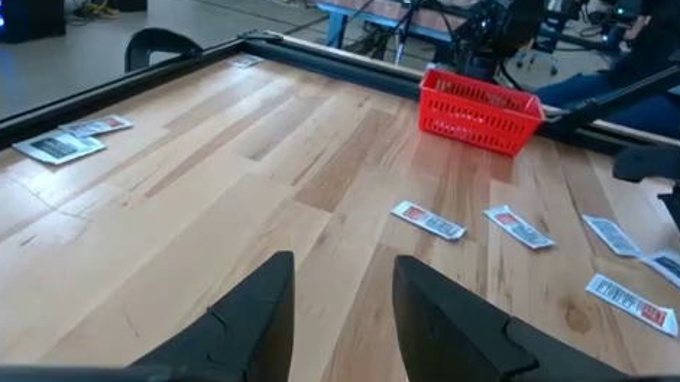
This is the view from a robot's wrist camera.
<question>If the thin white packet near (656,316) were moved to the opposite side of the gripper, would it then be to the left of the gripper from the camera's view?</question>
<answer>yes</answer>
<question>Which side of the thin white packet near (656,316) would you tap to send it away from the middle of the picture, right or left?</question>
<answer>left</answer>
